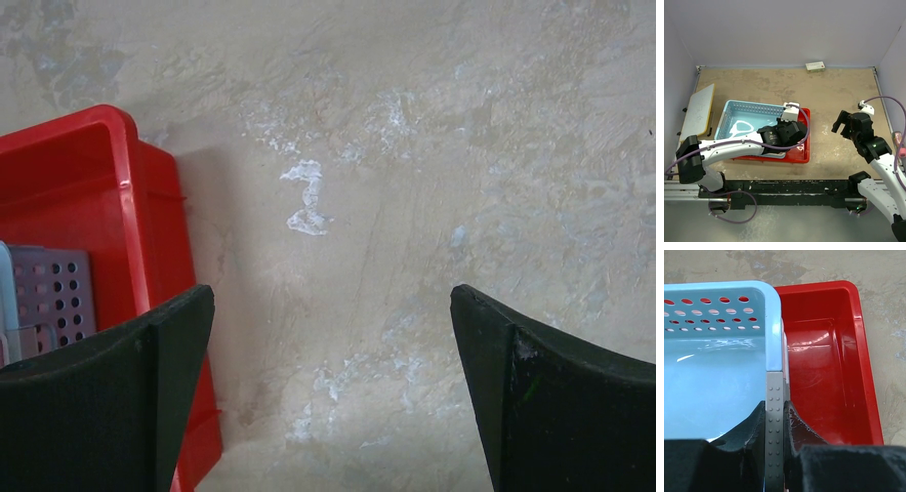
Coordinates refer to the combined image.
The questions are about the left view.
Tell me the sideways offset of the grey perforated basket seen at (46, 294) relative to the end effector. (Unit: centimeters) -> left 21.8 centimeters
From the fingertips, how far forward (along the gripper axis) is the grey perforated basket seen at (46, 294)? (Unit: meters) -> 0.083 meters
